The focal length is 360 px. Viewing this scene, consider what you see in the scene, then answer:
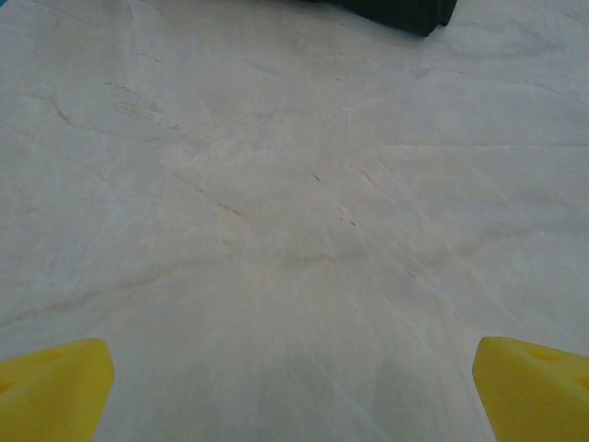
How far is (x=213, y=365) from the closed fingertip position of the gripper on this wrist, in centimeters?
5.7

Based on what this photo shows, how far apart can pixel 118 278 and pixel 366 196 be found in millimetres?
114

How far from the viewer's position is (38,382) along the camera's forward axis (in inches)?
2.71

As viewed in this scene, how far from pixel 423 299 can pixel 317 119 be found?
100 millimetres

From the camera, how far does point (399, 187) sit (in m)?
0.167

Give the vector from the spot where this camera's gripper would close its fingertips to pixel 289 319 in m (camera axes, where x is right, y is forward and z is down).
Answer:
(-0.001, 0.051, 0.003)

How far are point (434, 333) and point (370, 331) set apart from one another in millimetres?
25

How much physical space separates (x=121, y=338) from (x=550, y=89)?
24.1cm

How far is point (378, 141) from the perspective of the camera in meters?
0.178

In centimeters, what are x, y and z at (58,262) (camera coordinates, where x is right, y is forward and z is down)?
(-10.0, 15.5, 1.8)

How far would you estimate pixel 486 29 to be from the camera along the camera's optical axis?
0.209 meters

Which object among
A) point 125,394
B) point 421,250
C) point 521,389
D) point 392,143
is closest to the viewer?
point 521,389

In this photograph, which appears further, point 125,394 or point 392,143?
point 392,143

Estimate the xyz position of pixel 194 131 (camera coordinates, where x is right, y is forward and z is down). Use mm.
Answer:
(-48, 182, -46)

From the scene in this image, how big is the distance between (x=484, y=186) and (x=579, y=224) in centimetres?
4.3

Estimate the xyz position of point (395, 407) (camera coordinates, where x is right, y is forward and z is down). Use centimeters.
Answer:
(3.9, 13.1, 6.7)

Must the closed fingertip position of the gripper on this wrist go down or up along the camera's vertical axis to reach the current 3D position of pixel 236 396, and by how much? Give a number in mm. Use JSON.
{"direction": "down", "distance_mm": 29}

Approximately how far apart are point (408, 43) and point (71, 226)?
0.201m

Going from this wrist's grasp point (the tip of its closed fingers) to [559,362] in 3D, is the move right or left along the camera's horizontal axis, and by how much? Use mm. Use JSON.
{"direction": "right", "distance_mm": 56}

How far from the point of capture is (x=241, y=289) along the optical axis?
14.9 centimetres

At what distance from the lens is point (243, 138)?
0.589ft

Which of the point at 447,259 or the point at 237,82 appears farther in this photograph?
the point at 237,82

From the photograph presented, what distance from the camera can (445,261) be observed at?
152 millimetres

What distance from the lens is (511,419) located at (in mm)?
80

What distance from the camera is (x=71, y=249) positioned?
15.7 centimetres

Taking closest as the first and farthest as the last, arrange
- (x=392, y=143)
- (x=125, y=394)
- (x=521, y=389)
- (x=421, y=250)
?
(x=521, y=389) < (x=125, y=394) < (x=421, y=250) < (x=392, y=143)

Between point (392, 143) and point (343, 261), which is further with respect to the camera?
point (392, 143)
